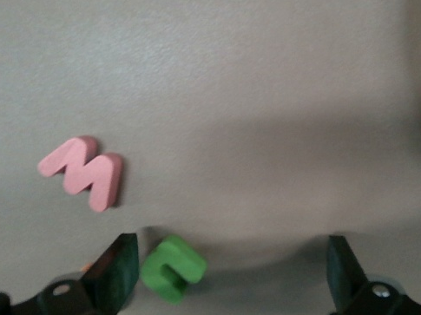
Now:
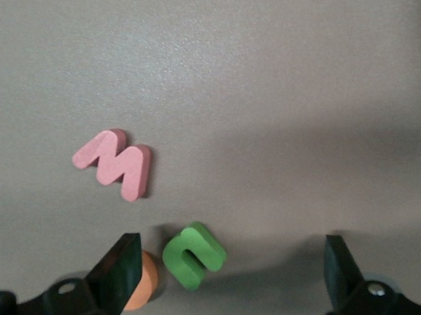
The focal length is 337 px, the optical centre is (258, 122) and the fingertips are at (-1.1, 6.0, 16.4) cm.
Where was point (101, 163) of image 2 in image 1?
[68, 172]
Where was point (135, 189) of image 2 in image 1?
[104, 199]
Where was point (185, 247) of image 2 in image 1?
[163, 262]
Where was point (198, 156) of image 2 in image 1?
[172, 166]
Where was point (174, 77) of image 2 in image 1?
[147, 85]
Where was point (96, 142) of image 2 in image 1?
[64, 150]
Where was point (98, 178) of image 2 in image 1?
[65, 187]
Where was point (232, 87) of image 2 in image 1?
[207, 97]
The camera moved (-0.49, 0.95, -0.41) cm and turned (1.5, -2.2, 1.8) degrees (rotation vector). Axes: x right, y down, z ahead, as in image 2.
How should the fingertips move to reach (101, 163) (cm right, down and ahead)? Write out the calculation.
In image 1: (68, 172)
Lens distortion: small
With the camera's turn undone = (68, 172) rotated by (-1.5, 2.2, -1.8) degrees = (86, 186)
Disparity in y = 186 - 163 = 23 px
Pixels from centre = 186 - 122 = 64 px
Depth = (focal length * move down - pixels from centre * move ahead) / disparity = (337 * 0.95 - 64 * (-0.41)) / 23 = (320.15 - (-26.24)) / 23 = 346.39 / 23 = 15.1 cm
Right of the camera = (x - centre x) * depth / focal length = (101 - 258) * 15.1 / 337 = -7.0 cm
Down from the camera = (y - centre y) * depth / focal length = (163 - 122) * 15.1 / 337 = 1.8 cm
Offset = (right, down, depth) - fingertips = (-7.0, 1.8, 15.1) - (-1.1, 6.0, 16.4) = (-5.9, -4.2, -1.3) cm
Would the fingertips close on that exact spot? no
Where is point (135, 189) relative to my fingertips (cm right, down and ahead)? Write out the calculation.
In image 1: (104, 199)
Lens distortion: small
With the camera's turn undone = (104, 199) rotated by (-1.5, 2.2, -1.8) degrees = (121, 212)
Disparity in y = 212 - 189 = 23 px
Pixels from centre = 212 - 122 = 90 px
Depth = (focal length * move down - pixels from centre * move ahead) / disparity = (337 * 0.95 - 90 * (-0.41)) / 23 = (320.15 - (-36.9)) / 23 = 357.05 / 23 = 15.5 cm
Right of the camera = (x - centre x) * depth / focal length = (135 - 258) * 15.5 / 337 = -5.7 cm
Down from the camera = (y - centre y) * depth / focal length = (189 - 122) * 15.5 / 337 = 3.1 cm
Offset = (right, down, depth) - fingertips = (-5.7, 3.1, 15.5) - (-1.1, 6.0, 16.4) = (-4.6, -2.9, -0.9) cm
Would the fingertips close on that exact spot? no
